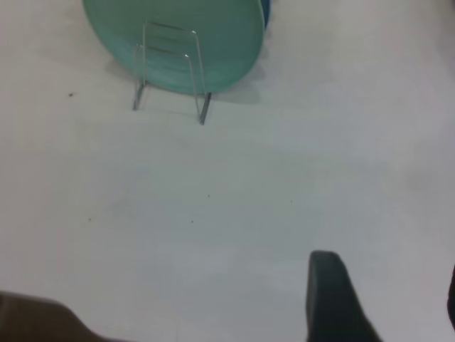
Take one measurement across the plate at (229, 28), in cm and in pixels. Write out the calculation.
Real size ~ 18.5 cm
Edges: (105, 46), (261, 46)
Apparent size = 261 - 105 = 156 px
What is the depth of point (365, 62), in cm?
58.7
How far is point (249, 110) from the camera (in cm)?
53.6
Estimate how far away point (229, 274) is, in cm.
43.0
